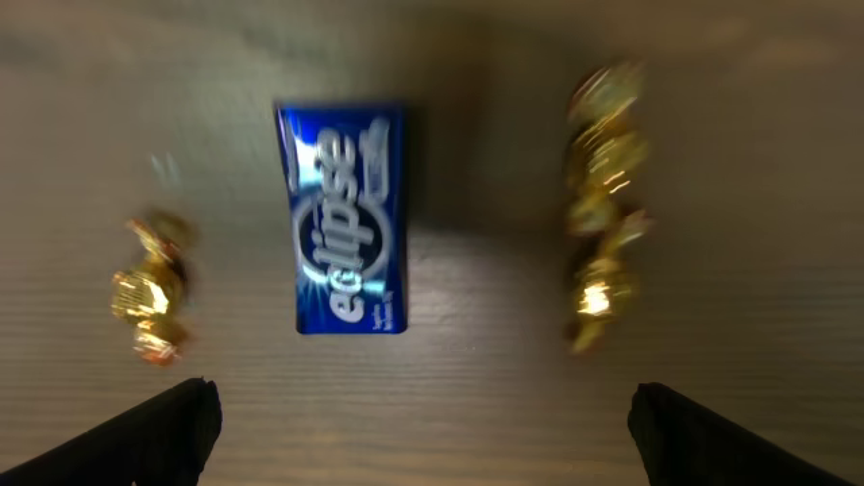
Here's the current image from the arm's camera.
On which side, left or right, of the fingers is the gold-wrapped candy at (151,285)? Tell me briefly.

Looks like left.

Check the distance from my fingertips to the blue mint box at (340,141). (in inches) Tell me briefly.

About 3.0 in from the blue mint box at (340,141).

Estimate how far from the lens the gold-wrapped candy at (151,285) is. (in inches) Tell me briefly.

Depth: 6.1 in.

